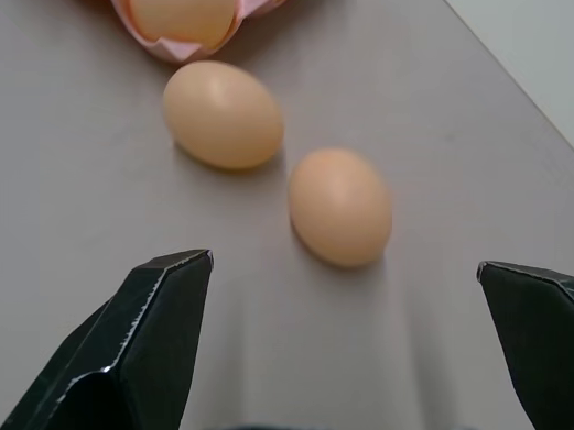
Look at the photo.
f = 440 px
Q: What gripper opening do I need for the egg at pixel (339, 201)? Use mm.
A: 38 millimeters
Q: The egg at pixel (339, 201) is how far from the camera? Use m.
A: 0.153 meters
